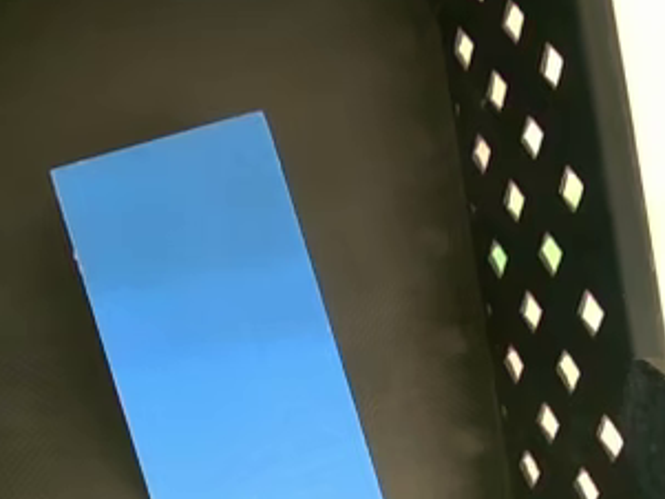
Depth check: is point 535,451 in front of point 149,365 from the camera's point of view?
Nope

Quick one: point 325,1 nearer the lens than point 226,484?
Nope

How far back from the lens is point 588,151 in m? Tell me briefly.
From the viewpoint of this photo, point 588,151 is 0.16 m away.

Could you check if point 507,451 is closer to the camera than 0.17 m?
Nope

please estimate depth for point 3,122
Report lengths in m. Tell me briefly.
Along the camera's viewing axis, point 3,122 is 0.19 m out.

